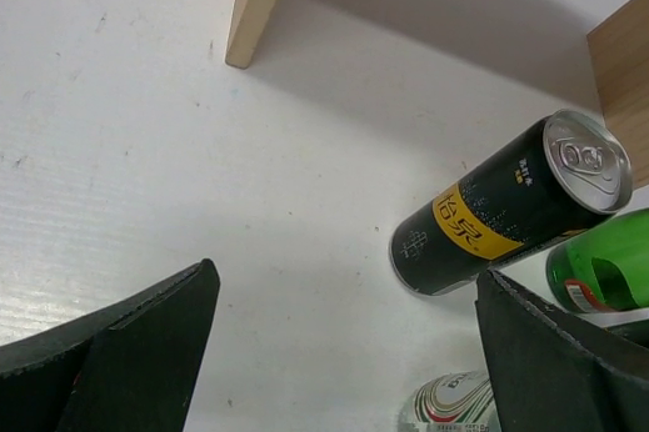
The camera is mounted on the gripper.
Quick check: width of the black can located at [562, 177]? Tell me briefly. Looks like 5.0 cm.
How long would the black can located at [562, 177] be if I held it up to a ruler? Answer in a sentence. It measures roughly 15.0 cm.
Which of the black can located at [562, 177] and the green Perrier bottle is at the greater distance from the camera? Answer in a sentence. The green Perrier bottle is the farther one.
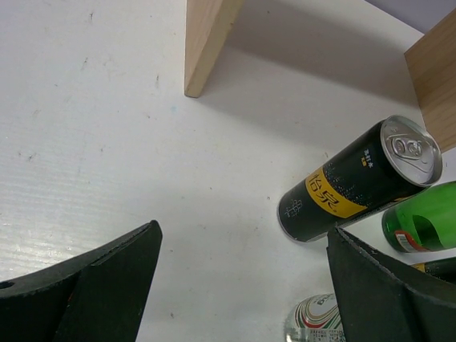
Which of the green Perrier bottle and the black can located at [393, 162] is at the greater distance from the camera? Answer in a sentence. The green Perrier bottle is the farther one.
